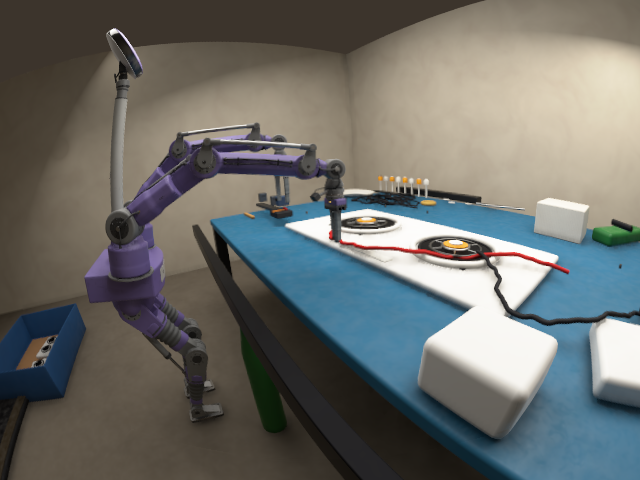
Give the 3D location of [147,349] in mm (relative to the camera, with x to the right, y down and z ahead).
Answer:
(-1228, 780, 1621)

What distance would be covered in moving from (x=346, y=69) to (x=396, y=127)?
1313 millimetres

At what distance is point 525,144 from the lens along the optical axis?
179.1cm

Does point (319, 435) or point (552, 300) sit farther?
point (552, 300)

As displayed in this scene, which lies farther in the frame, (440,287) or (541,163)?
(541,163)

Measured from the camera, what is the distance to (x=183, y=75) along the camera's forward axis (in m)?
2.484

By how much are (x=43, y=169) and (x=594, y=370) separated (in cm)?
399.2

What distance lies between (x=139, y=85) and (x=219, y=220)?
1.949 metres

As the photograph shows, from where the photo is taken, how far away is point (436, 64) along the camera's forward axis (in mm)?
2305

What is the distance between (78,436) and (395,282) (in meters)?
1.755

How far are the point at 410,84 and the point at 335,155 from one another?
143.5 centimetres

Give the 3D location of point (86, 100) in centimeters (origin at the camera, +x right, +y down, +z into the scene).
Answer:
(-249.9, -149.3, 197.9)

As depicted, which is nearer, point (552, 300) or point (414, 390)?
point (414, 390)

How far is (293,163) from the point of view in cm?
84.7

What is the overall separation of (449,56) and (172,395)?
11.585ft

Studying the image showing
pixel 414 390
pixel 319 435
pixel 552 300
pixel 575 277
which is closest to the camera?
pixel 319 435

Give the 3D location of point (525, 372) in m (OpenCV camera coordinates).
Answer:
(0.289, 0.187, 0.287)

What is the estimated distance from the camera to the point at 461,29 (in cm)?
190.9

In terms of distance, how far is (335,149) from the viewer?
370.0 cm

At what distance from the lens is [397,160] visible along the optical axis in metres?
3.156

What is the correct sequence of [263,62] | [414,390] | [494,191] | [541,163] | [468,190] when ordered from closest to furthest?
[414,390] < [541,163] < [494,191] < [468,190] < [263,62]

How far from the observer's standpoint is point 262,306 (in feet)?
7.315

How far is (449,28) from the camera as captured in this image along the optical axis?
2.010m
